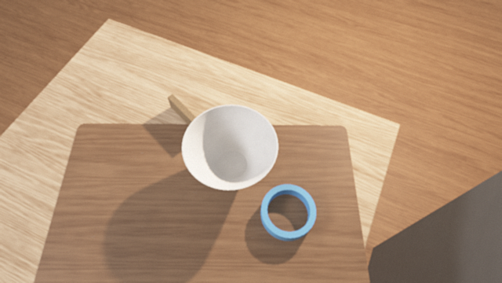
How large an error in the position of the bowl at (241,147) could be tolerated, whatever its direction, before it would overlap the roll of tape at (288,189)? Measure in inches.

1.6

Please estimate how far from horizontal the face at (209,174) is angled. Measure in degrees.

57

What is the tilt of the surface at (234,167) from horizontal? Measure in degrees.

0

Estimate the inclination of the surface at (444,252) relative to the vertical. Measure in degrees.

0

